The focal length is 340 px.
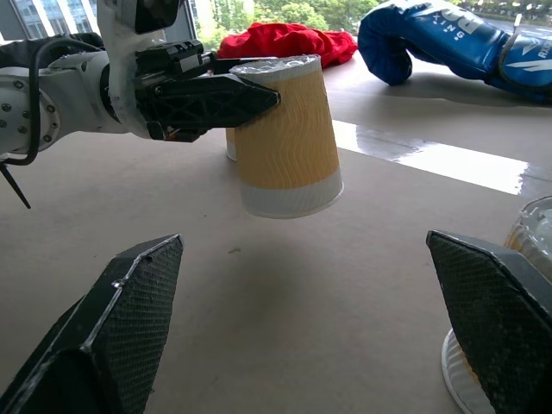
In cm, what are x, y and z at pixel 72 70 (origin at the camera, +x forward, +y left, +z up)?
(24.2, 14.0, 9.7)

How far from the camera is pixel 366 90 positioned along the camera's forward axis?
49.7 centimetres

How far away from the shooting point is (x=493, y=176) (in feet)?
0.892

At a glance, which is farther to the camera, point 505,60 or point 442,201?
point 505,60

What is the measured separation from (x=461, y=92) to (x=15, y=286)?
52.0 cm

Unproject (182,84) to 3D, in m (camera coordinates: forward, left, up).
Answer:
(0.196, 0.050, 0.070)

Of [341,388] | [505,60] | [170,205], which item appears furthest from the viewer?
[505,60]

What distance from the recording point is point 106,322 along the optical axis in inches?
2.43

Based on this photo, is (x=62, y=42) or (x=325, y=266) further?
(x=62, y=42)

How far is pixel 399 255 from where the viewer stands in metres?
0.211

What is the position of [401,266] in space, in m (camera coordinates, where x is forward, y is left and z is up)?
(0.205, -0.077, -0.035)

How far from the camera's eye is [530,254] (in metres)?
0.118

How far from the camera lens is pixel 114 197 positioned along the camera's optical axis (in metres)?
0.319

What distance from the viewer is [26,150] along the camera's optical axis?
256mm

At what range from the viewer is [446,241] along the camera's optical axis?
0.092 metres

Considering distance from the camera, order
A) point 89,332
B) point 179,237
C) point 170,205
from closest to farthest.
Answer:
point 89,332
point 179,237
point 170,205

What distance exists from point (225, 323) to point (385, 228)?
0.402ft

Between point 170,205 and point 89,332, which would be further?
point 170,205

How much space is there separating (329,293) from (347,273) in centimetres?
1.8

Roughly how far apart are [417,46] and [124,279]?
0.495m

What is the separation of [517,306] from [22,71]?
0.308 metres

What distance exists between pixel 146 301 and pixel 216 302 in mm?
128

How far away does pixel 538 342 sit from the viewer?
0.060 meters
